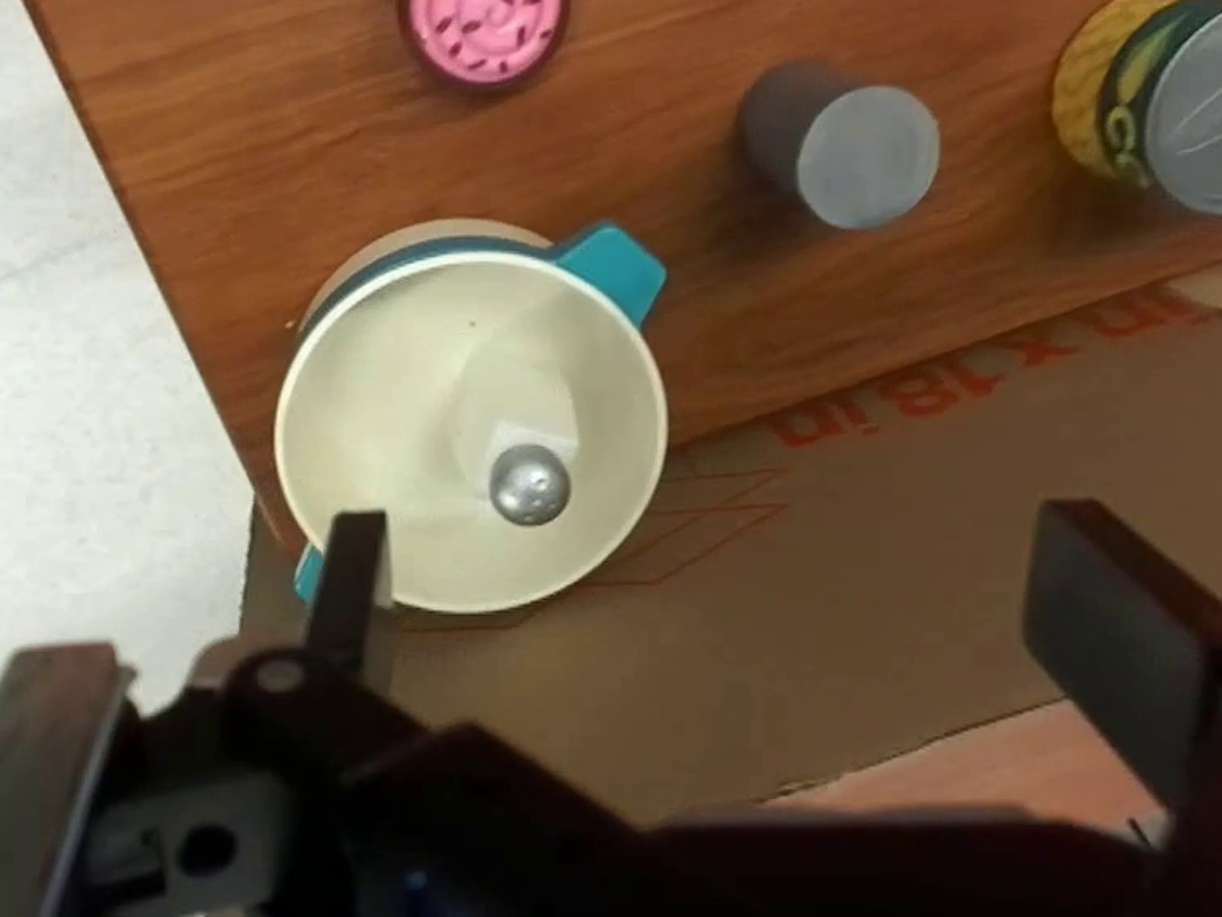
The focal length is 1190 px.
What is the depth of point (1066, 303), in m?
0.45
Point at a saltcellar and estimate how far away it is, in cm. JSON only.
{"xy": [530, 485], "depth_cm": 34.3}
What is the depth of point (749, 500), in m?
0.41
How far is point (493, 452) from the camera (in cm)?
35.6
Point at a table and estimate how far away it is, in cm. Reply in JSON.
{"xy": [248, 133], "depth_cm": 39.5}
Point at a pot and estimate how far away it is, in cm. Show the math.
Pixel: (377, 376)
Opposite edges: (275, 417), (666, 417)
Apparent size = 666 - 275 = 391 px
Real size ≈ 11.6 cm
Distance = focal length * real size / apparent size = 1190 * 11.6 / 391 = 35.3 cm
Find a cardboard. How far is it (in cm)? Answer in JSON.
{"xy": [844, 600], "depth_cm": 34.8}
